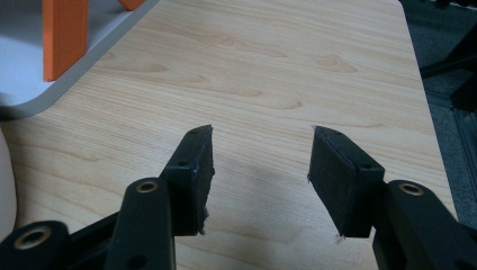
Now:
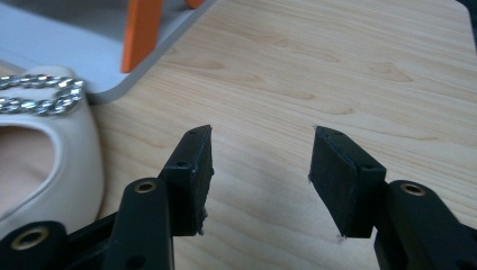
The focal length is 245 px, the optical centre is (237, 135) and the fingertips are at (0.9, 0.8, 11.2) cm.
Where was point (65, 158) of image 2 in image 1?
out of view
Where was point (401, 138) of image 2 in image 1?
[349, 128]
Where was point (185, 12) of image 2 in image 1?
[121, 15]
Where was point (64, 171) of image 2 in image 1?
out of view
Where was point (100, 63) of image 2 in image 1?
[17, 71]
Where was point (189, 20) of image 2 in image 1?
[128, 23]
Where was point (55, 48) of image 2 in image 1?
out of view
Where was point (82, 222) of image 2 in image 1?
out of view
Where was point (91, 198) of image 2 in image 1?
out of view
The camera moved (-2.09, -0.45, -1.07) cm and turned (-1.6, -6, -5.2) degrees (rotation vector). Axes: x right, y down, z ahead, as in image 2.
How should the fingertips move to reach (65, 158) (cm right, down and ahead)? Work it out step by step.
Same point in image 1: out of view, so can't triangulate
Depth ≈ 12.1 cm
Right of the camera = (x − centre x) × depth ÷ focal length = (65 − 237) × 12.1 ÷ 245 = -8.5 cm
Down from the camera = (y − centre y) × depth ÷ focal length = (158 − 135) × 12.1 ÷ 245 = 1.1 cm
Offset = (right, down, depth) − fingertips = (-8.5, 1.1, 12.1) − (0.9, 0.8, 11.2) = (-9.4, 0.3, 0.9) cm
Between the fingers? no
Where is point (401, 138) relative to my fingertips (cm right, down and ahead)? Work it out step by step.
Same point in image 1: (349, 128)
Lens distortion: small
Corrected for the turn = (349, 128) rotated by (1.6, 6, 5.2) degrees = (382, 133)
Shift in x = 382 − 401 = -19 px
Pixels from centre = 382 − 237 = 145 px
Depth = (focal length × move right − pixels from centre × move ahead) ÷ shift = (245 × (-2.09) − 145 × (-1.07)) ÷ (-19) = (-512.05 − (-155.15)) ÷ (-19) = -356.9 ÷ (-19) = 18.8 cm
Right of the camera = (x − centre x) × depth ÷ focal length = (401 − 237) × 18.8 ÷ 245 = 12.6 cm
Down from the camera = (y − centre y) × depth ÷ focal length = (138 − 135) × 18.8 ÷ 245 = 0.2 cm
Offset = (right, down, depth) − fingertips = (12.6, 0.2, 18.8) − (0.9, 0.8, 11.2) = (11.7, -0.6, 7.6) cm
Between the fingers? no
